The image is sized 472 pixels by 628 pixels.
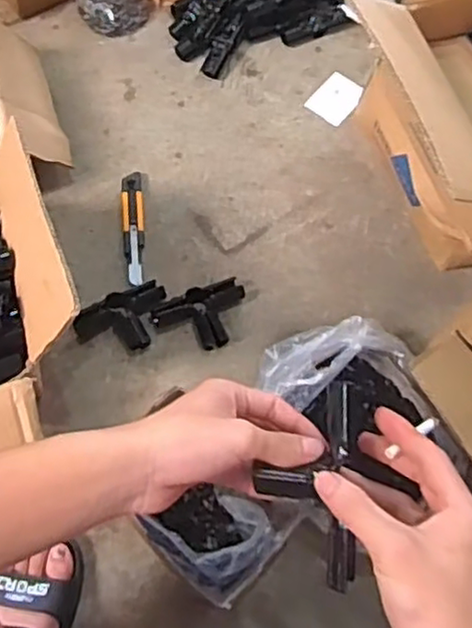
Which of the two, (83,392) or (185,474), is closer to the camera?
(185,474)

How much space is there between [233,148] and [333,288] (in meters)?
0.276

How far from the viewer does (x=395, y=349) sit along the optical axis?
87.0 centimetres

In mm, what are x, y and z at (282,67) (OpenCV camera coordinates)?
(80, -427, 1134)

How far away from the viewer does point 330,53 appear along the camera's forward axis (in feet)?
3.789

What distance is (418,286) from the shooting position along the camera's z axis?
40.53 inches

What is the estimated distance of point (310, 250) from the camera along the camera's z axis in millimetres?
1023

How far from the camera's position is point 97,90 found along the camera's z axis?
1074 mm

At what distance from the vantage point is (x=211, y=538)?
2.781 feet

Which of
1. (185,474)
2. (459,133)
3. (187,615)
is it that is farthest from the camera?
(187,615)

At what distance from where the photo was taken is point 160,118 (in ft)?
3.528

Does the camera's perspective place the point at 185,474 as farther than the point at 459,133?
No

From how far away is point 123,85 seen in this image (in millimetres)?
1088

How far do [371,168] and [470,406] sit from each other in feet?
1.477

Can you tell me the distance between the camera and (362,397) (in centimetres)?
88.8

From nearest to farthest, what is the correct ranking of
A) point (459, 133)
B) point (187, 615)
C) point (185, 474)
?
1. point (185, 474)
2. point (459, 133)
3. point (187, 615)

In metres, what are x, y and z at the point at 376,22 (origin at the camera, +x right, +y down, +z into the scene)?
(0.160, -0.334, 0.758)

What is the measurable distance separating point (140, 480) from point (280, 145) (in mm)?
769

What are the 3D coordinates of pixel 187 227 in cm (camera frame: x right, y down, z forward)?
(-7.4, -13.2, 100.5)

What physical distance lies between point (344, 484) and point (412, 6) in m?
0.683

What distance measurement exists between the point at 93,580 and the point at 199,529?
0.138m

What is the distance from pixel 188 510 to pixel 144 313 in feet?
0.852
